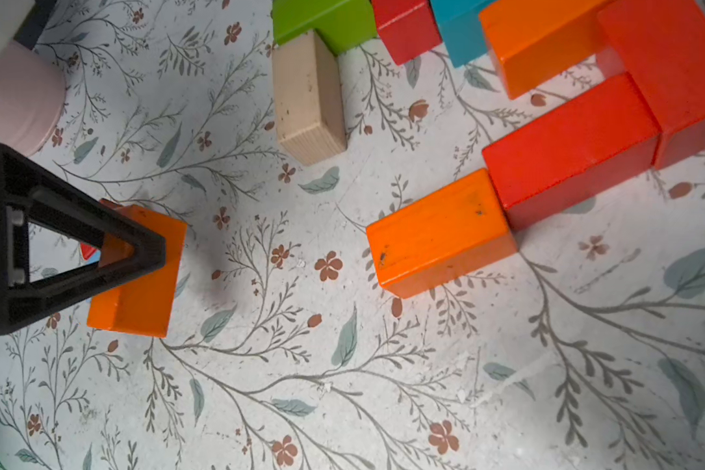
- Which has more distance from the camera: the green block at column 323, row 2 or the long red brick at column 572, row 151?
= green block
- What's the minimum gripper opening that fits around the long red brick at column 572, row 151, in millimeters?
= 37
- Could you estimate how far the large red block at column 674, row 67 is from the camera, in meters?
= 0.161
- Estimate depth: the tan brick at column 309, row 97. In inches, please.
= 9.3
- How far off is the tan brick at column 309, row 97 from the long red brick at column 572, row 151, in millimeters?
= 138
